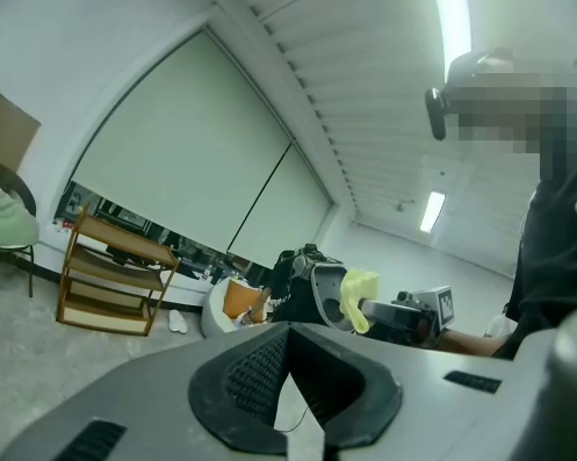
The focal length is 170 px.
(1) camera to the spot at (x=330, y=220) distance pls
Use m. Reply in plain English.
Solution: The image puts the spot at (x=330, y=220) at a depth of 3.59 m.
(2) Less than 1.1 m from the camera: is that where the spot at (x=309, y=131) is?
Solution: No.
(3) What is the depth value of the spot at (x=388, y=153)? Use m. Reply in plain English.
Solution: The spot at (x=388, y=153) sits 2.12 m from the camera.
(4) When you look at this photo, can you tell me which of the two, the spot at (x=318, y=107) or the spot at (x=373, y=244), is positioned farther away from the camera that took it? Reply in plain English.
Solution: Between the spot at (x=318, y=107) and the spot at (x=373, y=244), the object deeper in the scene is the spot at (x=373, y=244).
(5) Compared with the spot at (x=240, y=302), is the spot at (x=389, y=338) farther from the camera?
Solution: No.
